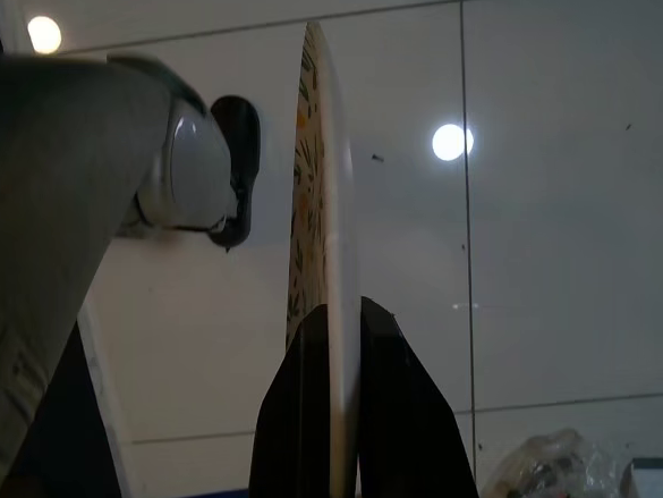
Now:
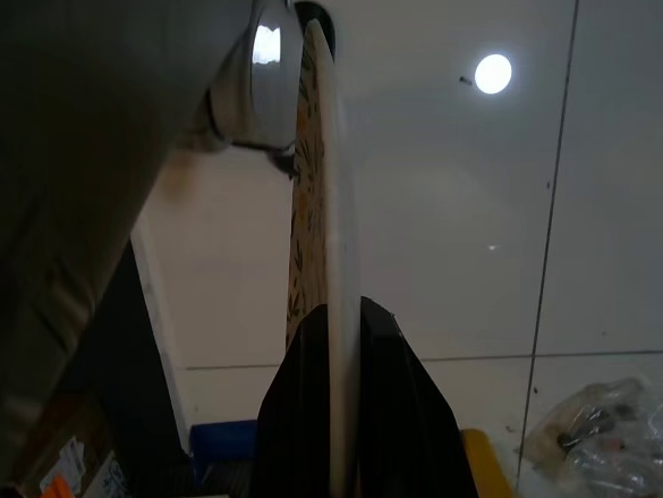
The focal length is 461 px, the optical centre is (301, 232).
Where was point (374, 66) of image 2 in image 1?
[294, 148]
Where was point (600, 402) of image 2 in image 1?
[542, 455]
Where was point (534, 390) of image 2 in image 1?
[479, 446]
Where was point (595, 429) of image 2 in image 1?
[541, 483]
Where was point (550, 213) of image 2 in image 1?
[468, 272]
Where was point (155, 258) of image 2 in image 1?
[100, 331]
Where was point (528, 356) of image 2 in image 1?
[469, 412]
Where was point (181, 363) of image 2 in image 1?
[128, 437]
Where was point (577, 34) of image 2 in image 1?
[468, 115]
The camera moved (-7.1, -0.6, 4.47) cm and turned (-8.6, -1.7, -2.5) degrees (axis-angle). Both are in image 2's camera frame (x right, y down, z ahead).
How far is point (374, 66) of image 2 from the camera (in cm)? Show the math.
Same point in image 1: (294, 148)
Lens distortion: small
Corrected for the turn = (294, 148) rotated by (8.6, 1.7, 2.5) degrees = (313, 74)
Parallax in x = 313 - 374 = -61 px
Pixels from centre = 313 - 301 = 12 px
Depth = (focal length * move right - pixels from centre * move ahead) / parallax = (461 * (-7.1) - 12 * 4.47) / (-61) = (-3273.1 - 53.64) / (-61) = -3326.74 / (-61) = 54.5 cm
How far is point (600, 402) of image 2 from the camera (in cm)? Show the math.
Same point in image 1: (542, 455)
Lens distortion: small
Corrected for the turn = (542, 455) rotated by (8.6, 1.7, 2.5) degrees = (536, 387)
Parallax in x = 536 - 600 = -64 px
Pixels from centre = 536 - 301 = 235 px
Depth = (focal length * move right - pixels from centre * move ahead) / parallax = (461 * (-7.1) - 235 * 4.47) / (-64) = (-3273.1 - 1050.45) / (-64) = -4323.55 / (-64) = 67.6 cm
